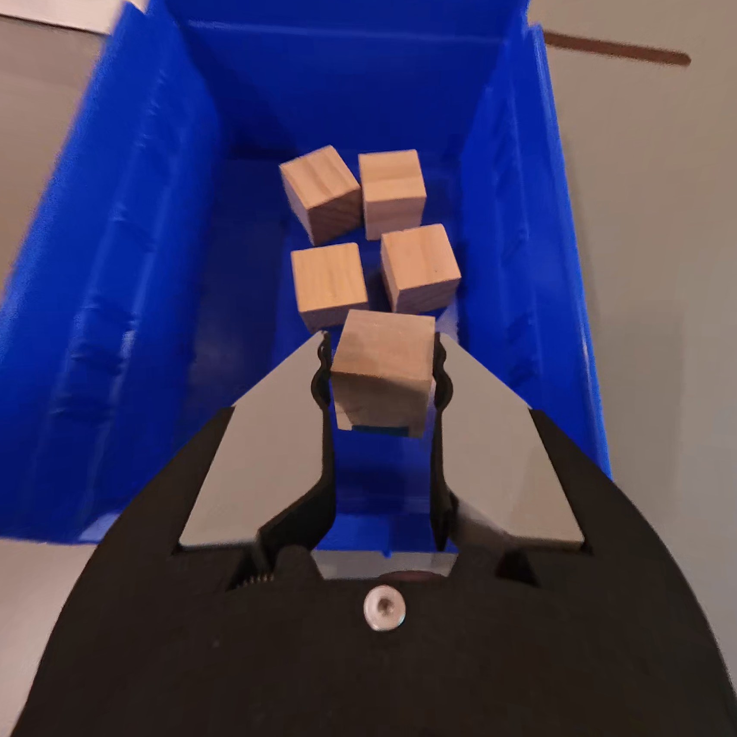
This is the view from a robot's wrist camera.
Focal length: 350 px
Q: Report the depth value at the blue bin seen at (x=117, y=295).
A: Approx. 17.6 centimeters
Q: What's the camera's distance to point (x=423, y=474)?
A: Approx. 20.7 centimeters
Q: Is the cubes seen at (x=329, y=284) nearer the camera than the cube seen at (x=383, y=358), or is it the reverse?
A: The cube
Q: Depth-wise, how much farther is point (x=155, y=237) than point (x=21, y=507)?
A: Approx. 6.6 centimeters
Q: Estimate how far from the lens point (x=81, y=395) is.
A: Approx. 15.7 centimeters
Q: So how far away from us is point (x=521, y=50) in this picture?
A: Approx. 18.6 centimeters
Q: Quick one: depth of point (x=117, y=166)?
A: Approx. 17.6 centimeters
